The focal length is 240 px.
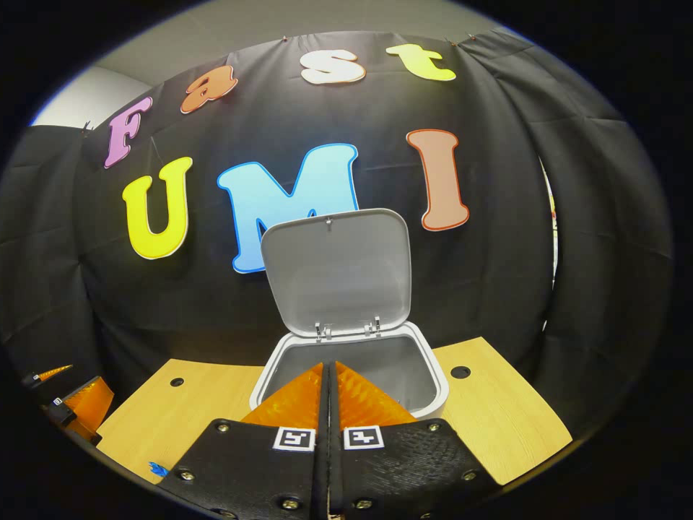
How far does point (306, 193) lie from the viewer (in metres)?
0.504

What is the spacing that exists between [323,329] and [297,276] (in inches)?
4.02

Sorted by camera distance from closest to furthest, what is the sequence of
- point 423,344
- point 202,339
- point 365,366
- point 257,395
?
point 257,395 → point 423,344 → point 365,366 → point 202,339

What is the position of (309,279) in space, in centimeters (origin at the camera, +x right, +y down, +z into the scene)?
(-4.9, 2.9, 30.3)

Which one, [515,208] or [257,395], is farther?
[515,208]

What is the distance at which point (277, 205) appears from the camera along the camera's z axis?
506 millimetres

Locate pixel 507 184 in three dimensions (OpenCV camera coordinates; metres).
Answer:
(0.461, -0.243, 0.502)

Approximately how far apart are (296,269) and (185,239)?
0.428m

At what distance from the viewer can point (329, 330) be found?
32.8 cm

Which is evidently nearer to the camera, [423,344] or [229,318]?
[423,344]

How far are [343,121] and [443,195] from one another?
328 mm

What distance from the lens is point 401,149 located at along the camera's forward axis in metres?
0.503

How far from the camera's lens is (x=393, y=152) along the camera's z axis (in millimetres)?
504

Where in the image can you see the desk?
[499,426]

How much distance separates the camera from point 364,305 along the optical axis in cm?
31.6

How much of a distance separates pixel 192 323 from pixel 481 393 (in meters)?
0.816

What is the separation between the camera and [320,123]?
1.582 feet

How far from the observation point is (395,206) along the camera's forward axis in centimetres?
53.2
